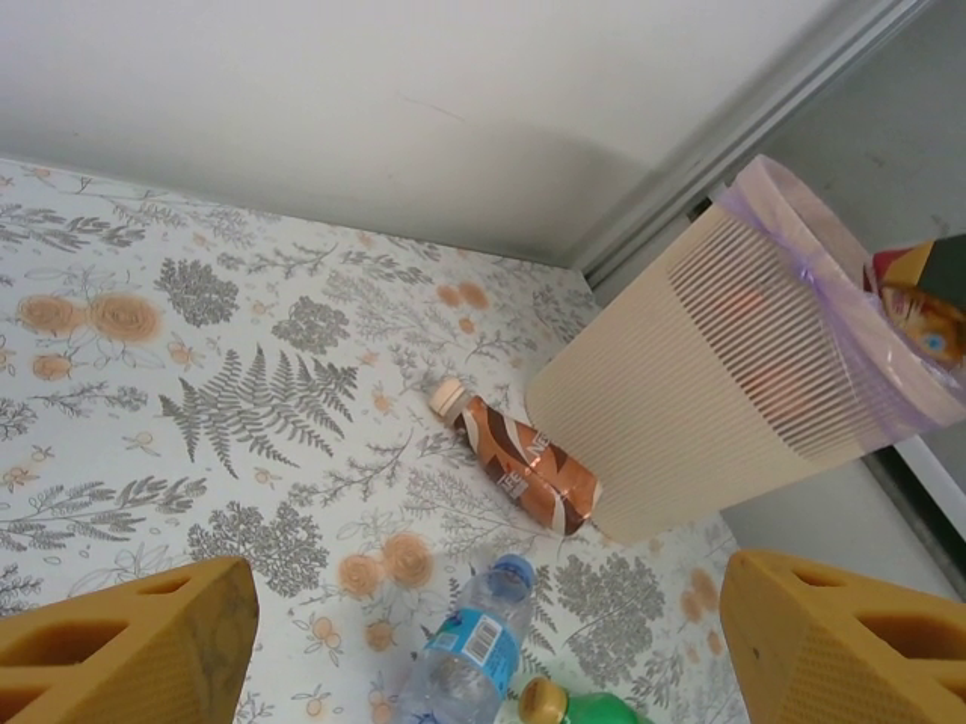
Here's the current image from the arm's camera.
If the photo is rotated 90 degrees clockwise, which ends up farther right: the blue-capped bottle at pixel x=464, y=670 or the brown bottle at pixel x=545, y=481? Answer: the brown bottle
If the lens is focused on the brown bottle at pixel x=545, y=481, should I tell the photographer to turn the focus nearer or farther to sharpen the blue-capped bottle at pixel x=464, y=670? Answer: nearer
A horizontal line sweeps down the photo from the top edge. Which of the blue-capped bottle at pixel x=464, y=670 or the brown bottle at pixel x=545, y=481 does it touch first? Answer: the brown bottle
